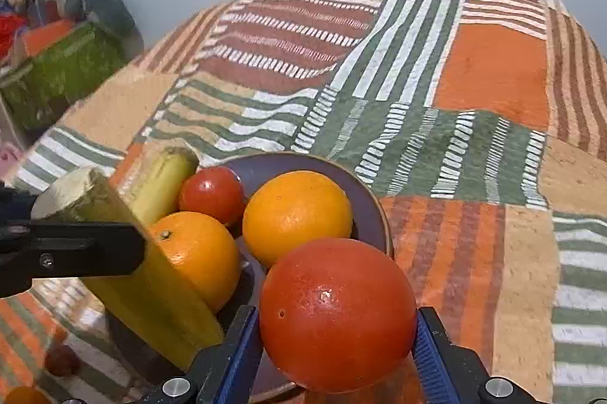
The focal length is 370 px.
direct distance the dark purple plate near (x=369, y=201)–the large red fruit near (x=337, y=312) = 14.4 cm
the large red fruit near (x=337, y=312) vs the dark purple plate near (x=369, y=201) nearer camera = The large red fruit
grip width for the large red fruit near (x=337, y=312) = 4.6 cm
